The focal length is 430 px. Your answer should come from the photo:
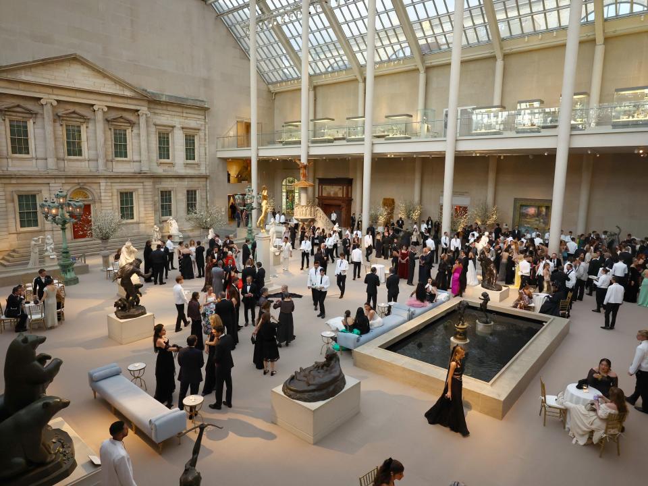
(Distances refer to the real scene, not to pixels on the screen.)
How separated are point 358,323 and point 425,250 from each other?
6.47 m

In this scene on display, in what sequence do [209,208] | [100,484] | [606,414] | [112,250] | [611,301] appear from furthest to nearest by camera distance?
[209,208]
[112,250]
[611,301]
[606,414]
[100,484]

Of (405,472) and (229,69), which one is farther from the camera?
(229,69)

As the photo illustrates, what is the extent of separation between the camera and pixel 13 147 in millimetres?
20625

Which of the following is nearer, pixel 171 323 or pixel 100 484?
pixel 100 484

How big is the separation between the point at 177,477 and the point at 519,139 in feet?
58.3

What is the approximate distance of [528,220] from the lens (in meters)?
24.3

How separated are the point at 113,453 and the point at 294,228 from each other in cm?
1963

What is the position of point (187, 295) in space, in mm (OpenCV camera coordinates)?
(-4149, 1616, 13102)

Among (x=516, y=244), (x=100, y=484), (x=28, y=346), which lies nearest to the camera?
(x=28, y=346)

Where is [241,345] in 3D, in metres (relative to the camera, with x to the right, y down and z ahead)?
(-1.89, 2.37, 9.88)

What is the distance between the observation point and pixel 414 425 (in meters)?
6.86

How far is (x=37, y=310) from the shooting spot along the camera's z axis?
10906mm

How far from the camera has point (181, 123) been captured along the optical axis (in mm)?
27969

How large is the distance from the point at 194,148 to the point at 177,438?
25.6 metres

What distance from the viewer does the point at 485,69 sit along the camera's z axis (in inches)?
1002

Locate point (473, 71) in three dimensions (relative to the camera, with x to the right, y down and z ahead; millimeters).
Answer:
(9012, -10355, 25891)

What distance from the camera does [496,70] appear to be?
80.7ft

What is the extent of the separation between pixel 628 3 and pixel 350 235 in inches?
655

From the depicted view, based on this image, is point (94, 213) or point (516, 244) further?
point (94, 213)

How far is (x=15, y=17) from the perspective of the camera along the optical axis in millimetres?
21328

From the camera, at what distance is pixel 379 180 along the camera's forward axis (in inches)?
1198

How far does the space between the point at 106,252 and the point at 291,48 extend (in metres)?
20.4
